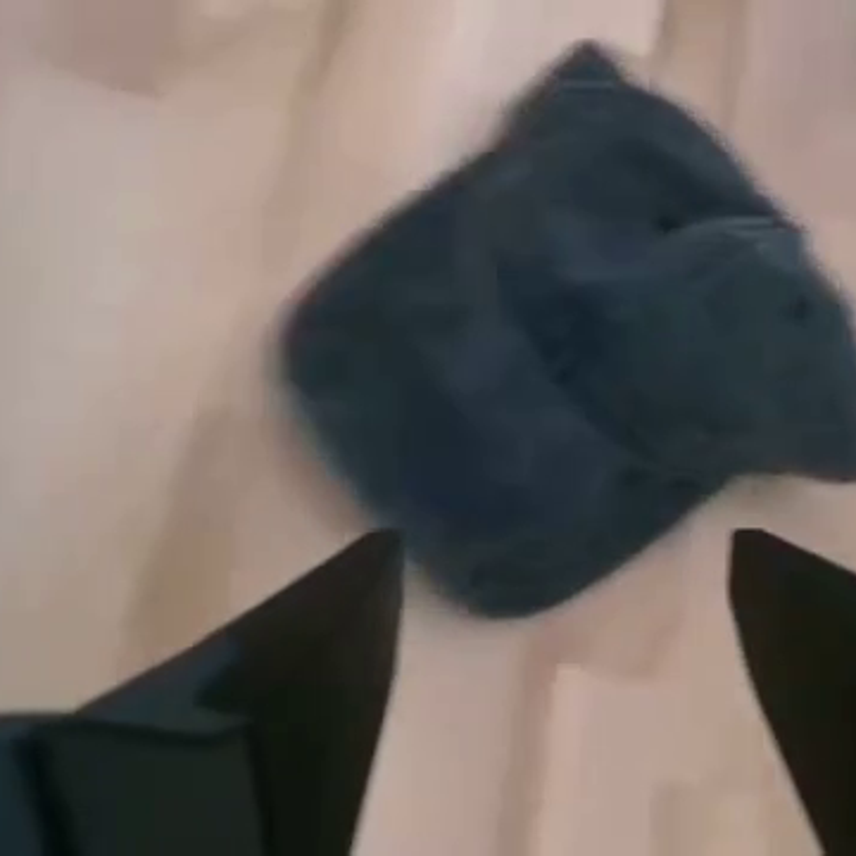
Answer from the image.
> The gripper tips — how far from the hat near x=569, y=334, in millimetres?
148 mm
